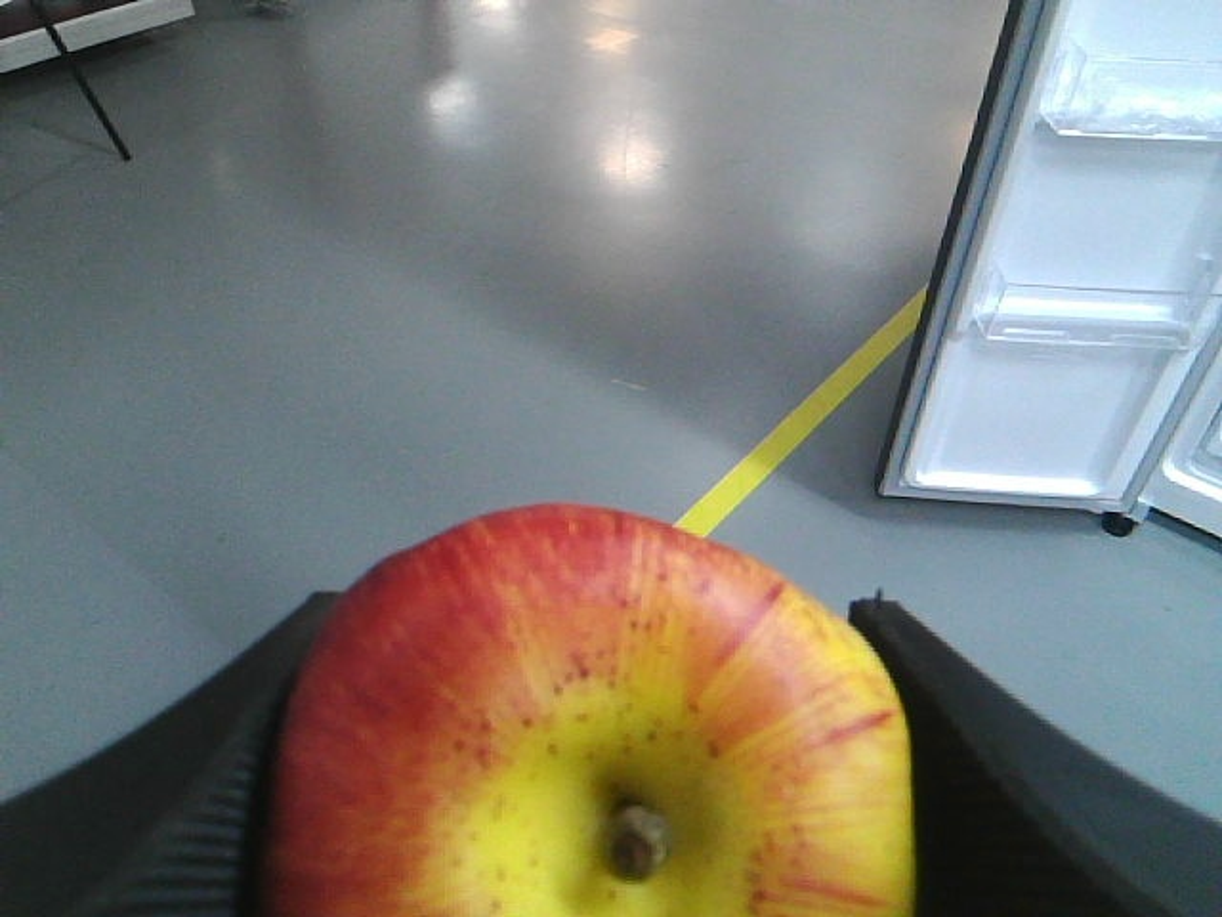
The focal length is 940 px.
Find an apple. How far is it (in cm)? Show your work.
Location: (566, 711)
Edges: (287, 710), (900, 710)
Apparent size = 900 - 287 = 613 px
True size ≈ 6.0 cm
Depth = focal length · true size / apparent size = 940 · 6.0 / 613 = 9.2 cm
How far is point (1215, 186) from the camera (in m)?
1.132
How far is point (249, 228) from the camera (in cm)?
224.1
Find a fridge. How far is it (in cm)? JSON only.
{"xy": [1062, 381], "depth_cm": 133.3}
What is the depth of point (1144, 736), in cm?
125.7
